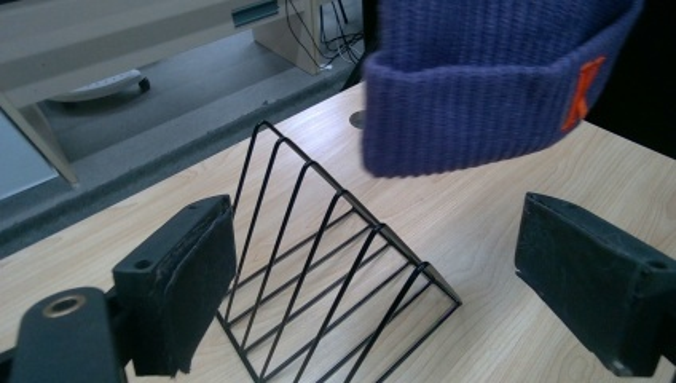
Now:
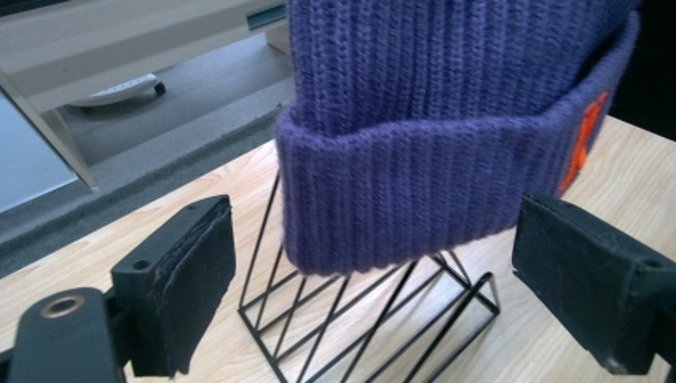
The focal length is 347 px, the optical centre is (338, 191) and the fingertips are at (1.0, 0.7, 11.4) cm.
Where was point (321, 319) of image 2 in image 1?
[281, 316]
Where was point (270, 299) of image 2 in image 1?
[237, 294]
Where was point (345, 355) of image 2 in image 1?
[302, 351]
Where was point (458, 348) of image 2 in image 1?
[420, 338]
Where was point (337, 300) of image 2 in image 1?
[293, 300]
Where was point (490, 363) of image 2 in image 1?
[450, 351]
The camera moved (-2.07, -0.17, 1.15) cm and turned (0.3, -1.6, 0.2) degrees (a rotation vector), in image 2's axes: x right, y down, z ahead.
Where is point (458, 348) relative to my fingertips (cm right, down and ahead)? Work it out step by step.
Match in image 1: (420, 338)
Lens distortion: small
With the camera's turn undone = (420, 338) rotated by (-0.3, 1.6, -0.2) degrees = (431, 341)
Parallax in x = 431 − 458 = -27 px
Pixels from centre = 431 − 338 = 93 px
Depth = (focal length × move right − pixels from centre × move ahead) / parallax = (347 × (-2.07) − 93 × 1.15) / (-27) = (-718.29 − 106.95) / (-27) = -825.24 / (-27) = 30.6 cm
Right of the camera = (x − centre x) × depth / focal length = (458 − 338) × 30.6 / 347 = 10.6 cm
Down from the camera = (y − centre y) × depth / focal length = (348 − 191) × 30.6 / 347 = 13.8 cm
Offset = (right, down, depth) − fingertips = (10.6, 13.8, 30.6) − (1.0, 0.7, 11.4) = (9.6, 13.1, 19.2) cm
If I closed now, would that point be between the fingertips? no
